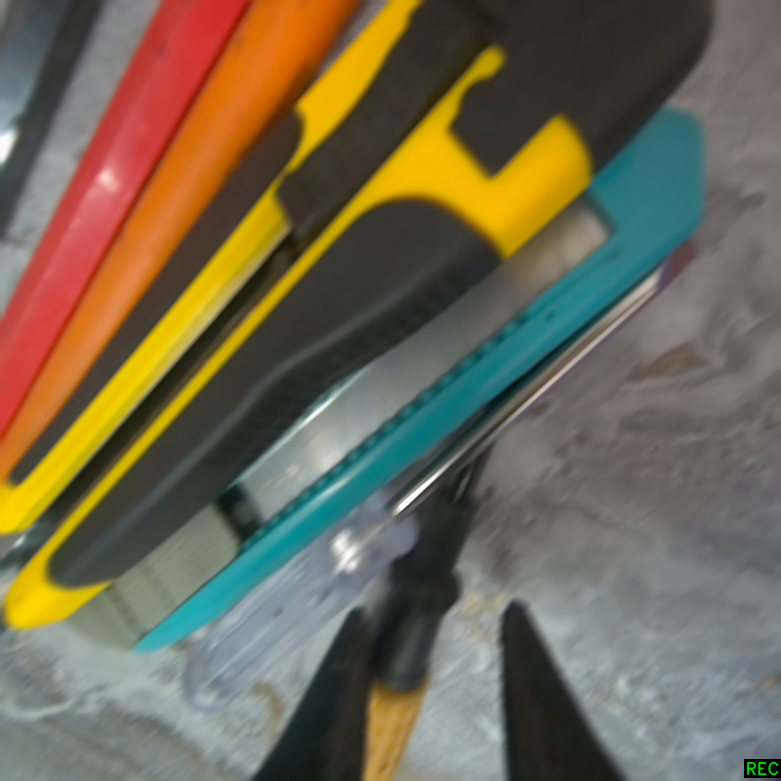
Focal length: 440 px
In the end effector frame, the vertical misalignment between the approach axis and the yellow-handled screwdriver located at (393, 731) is 1.8 cm down.
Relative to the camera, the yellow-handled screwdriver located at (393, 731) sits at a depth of 9.5 cm.
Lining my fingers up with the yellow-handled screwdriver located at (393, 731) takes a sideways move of 0.6 cm to the left.
